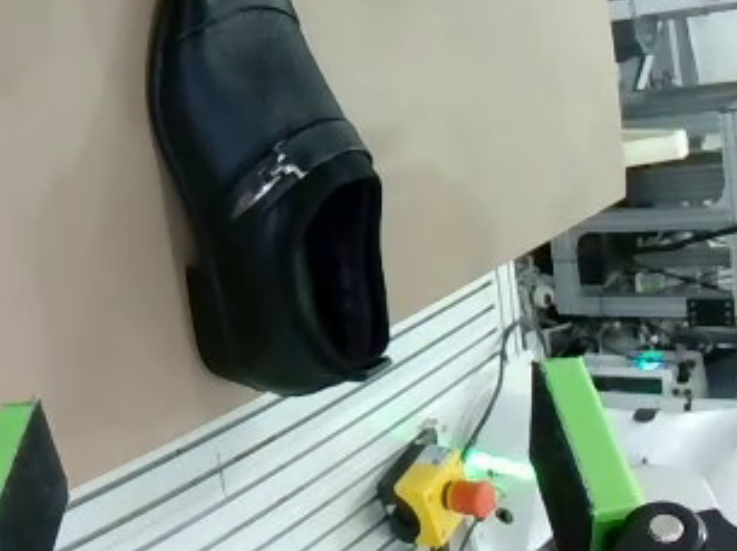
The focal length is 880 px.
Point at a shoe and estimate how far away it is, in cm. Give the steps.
Location: (269, 165)
Opposite edges: (170, 168), (353, 130)
Apparent size = √((353 - 170)² + (168 - 130)²) = 187 px
Actual size ≈ 9.9 cm
Depth = focal length × actual size / apparent size = 880 × 9.9 / 187 = 46.6 cm
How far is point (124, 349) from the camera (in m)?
0.448
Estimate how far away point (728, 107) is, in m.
2.324
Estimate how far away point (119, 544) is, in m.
0.599
